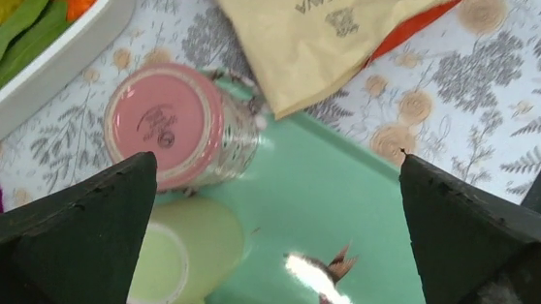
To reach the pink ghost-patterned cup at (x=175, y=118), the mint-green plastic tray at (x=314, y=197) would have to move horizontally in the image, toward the left.
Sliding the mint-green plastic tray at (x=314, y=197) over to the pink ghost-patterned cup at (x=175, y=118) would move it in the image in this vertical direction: up.
